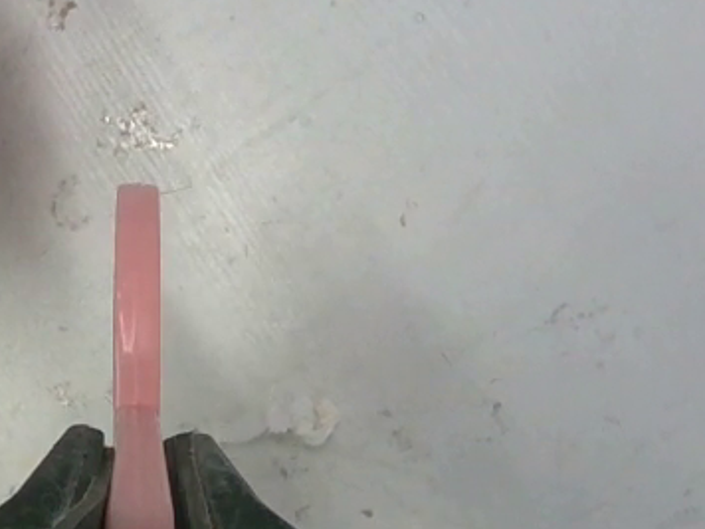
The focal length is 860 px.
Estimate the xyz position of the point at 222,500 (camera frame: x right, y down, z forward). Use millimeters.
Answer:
(-16, 29, 102)

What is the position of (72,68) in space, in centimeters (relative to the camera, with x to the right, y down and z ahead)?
(-13.0, -9.2, 39.2)

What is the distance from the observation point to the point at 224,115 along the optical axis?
399mm

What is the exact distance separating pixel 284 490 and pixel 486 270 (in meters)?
0.133

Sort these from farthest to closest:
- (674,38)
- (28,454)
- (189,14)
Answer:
(674,38) → (189,14) → (28,454)

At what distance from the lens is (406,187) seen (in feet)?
1.336

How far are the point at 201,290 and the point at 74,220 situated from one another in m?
0.067

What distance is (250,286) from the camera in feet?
1.288

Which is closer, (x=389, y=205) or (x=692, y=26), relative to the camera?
(x=389, y=205)

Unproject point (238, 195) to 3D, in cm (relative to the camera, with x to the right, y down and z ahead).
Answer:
(-5.3, -3.2, 39.6)

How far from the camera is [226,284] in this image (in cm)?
39.1

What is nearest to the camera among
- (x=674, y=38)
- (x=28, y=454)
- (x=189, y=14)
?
(x=28, y=454)

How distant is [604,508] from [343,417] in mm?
121

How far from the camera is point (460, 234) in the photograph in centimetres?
40.8

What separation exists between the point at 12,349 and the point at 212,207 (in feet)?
0.372

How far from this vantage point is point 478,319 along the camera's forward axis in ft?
1.329

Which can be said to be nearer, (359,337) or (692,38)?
(359,337)

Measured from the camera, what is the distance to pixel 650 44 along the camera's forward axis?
1.407 ft

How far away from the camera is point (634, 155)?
1.387 feet

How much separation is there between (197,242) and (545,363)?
164 mm

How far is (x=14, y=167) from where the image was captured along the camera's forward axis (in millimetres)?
383

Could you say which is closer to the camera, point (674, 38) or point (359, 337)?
point (359, 337)

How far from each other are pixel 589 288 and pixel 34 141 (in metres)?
0.259
